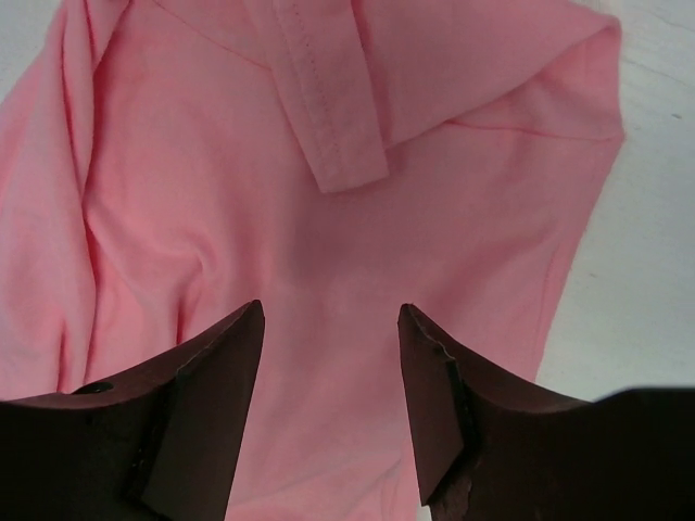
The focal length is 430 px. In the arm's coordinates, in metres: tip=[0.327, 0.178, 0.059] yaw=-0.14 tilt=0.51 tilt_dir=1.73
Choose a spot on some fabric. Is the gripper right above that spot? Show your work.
Fabric: pixel (337, 162)
Spot straight below the gripper: (350, 264)
Gap right in the image ≈ -0.005 m
Gap up in the image ≈ 0.046 m
Image right, in the arm's axes = (cos(yaw), sin(yaw)) = (cos(-0.14), sin(-0.14)) = (0.990, -0.140)
Image up, in the arm's axes = (-sin(yaw), cos(yaw)) = (0.140, 0.990)
Move = gap right × image right + gap up × image up = -0.005 × (0.990, -0.140) + 0.046 × (0.140, 0.990) = (0.001, 0.046) m
New position = tip + move = (0.327, 0.178) + (0.001, 0.046) = (0.328, 0.224) m
Distance to move = √(0.001² + 0.046²) = 0.046 m
Lined up (within 0.02 m)? 0.046 ≥ 0.02, so no
